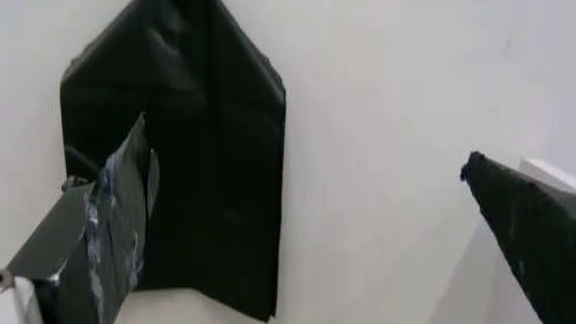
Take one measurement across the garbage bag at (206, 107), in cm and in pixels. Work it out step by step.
True span ≈ 29.3 cm
Edges: (61, 101), (285, 111)
Apparent span = sqrt((285 - 61)^2 + (111 - 101)^2) = 224 px
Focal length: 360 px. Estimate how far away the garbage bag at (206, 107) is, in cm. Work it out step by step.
Depth = focal length * true span / apparent span = 360 * 29.3 / 224 = 47.1 cm
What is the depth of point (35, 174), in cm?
54.6
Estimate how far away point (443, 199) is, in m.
0.548
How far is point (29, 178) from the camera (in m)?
0.547
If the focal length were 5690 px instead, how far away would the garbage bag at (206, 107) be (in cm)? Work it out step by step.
Depth = focal length * true span / apparent span = 5690 * 29.3 / 224 = 744.3 cm
